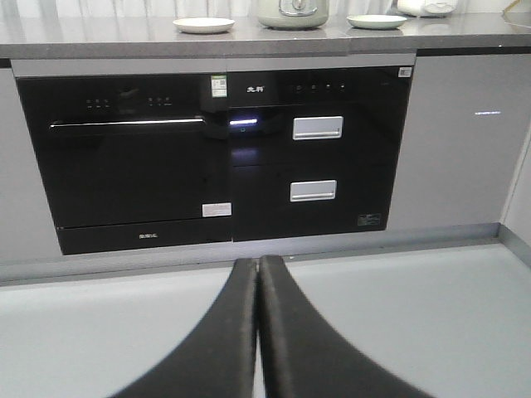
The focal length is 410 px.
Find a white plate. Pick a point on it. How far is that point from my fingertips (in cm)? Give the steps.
Where the fingertips would meet: pixel (256, 285), depth ≈ 12.0 cm
White plate: pixel (371, 20), depth ≈ 144.9 cm
Forward = object depth − fingertip depth = 144.9 − 12.0 = 132.9 cm
Right of the fingertips ≈ 40.1 cm
Down from the fingertips ≈ -59.4 cm
Distance = √(forward² + right² + down²) = √(132.9² + 40.1² + (-59.4)²) = 151.0 cm
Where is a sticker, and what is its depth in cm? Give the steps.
Pixel: (214, 209)
Edge pixels: (202, 210), (230, 209)
Apparent size = √((230 − 202)² + (210 − 209)²) = 28 px
Real size ≈ 10.0 cm
Depth = focal length × real size / apparent size = 410 × 10.0 / 28 = 146.4 cm
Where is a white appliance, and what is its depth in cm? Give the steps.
Pixel: (280, 14)
Edge pixels: (257, 14), (328, 14)
Apparent size = 328 − 257 = 71 px
Real size ≈ 24.7 cm
Depth = focal length × real size / apparent size = 410 × 24.7 / 71 = 142.6 cm
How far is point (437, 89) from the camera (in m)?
1.315
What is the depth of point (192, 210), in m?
1.464
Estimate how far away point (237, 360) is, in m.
0.069
